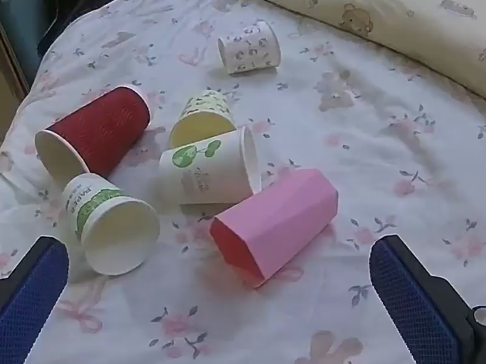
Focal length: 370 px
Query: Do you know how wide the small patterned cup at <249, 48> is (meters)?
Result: 0.078
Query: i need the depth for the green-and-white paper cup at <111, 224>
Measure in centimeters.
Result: 28.2
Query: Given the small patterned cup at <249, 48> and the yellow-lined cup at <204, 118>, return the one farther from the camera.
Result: small patterned cup
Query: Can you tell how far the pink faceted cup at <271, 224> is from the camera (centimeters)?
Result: 25.7
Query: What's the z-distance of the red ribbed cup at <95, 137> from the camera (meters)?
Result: 0.357
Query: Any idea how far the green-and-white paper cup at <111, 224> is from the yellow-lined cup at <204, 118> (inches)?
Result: 5.1
